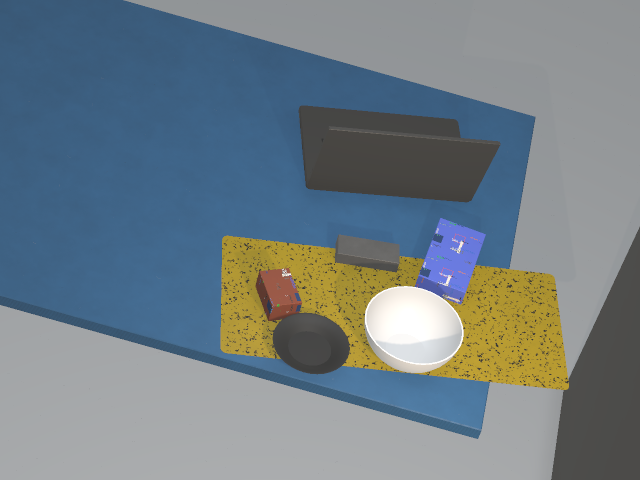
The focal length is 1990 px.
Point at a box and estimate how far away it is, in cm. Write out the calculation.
Position in the image: (278, 293)
Edge pixels: (269, 270), (286, 315)
Apparent size = √((286 − 269)² + (315 − 270)²) = 48 px
True size ≈ 9.4 cm
Distance = focal length × true size ÷ apparent size = 1990 × 9.4 ÷ 48 = 389.7 cm
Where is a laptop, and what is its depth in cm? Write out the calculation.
Position in the image: (391, 154)
Edge pixels: (302, 147), (489, 163)
Apparent size = √((489 − 302)² + (163 − 147)²) = 188 px
True size ≈ 39.2 cm
Distance = focal length × true size ÷ apparent size = 1990 × 39.2 ÷ 188 = 414.9 cm
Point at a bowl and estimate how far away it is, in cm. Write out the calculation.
Position in the image: (412, 329)
Edge pixels: (377, 294), (445, 362)
Apparent size = √((445 − 377)² + (362 − 294)²) = 96 px
True size ≈ 18.1 cm
Distance = focal length × true size ÷ apparent size = 1990 × 18.1 ÷ 96 = 375.2 cm
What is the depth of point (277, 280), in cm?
377.2
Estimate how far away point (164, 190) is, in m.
3.933
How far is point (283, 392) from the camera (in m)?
4.737
